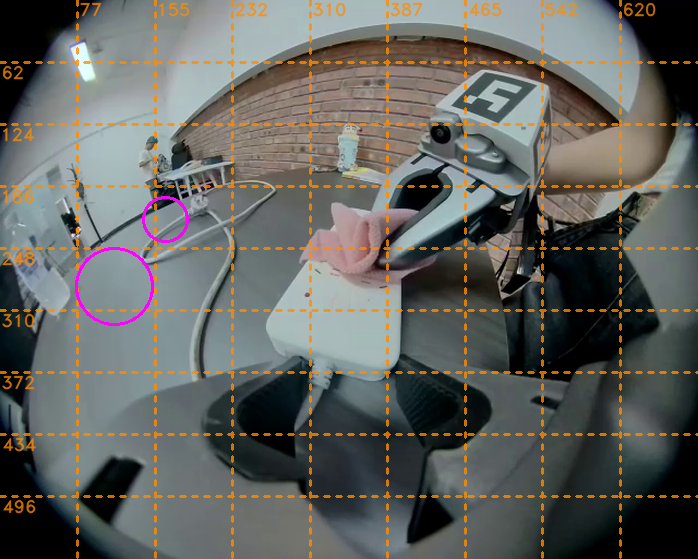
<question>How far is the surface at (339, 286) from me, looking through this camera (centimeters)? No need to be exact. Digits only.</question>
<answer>12</answer>
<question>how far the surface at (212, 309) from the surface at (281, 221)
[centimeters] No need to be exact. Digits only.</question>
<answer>19</answer>
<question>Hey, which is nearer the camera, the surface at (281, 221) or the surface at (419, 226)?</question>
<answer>surface at (419, 226)</answer>
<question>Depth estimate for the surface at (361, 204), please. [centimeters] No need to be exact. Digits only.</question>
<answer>36</answer>
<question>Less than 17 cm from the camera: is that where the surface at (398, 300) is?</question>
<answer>yes</answer>
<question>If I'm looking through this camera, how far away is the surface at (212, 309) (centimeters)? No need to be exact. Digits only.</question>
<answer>12</answer>
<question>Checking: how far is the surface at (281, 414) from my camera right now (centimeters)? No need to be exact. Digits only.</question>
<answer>6</answer>
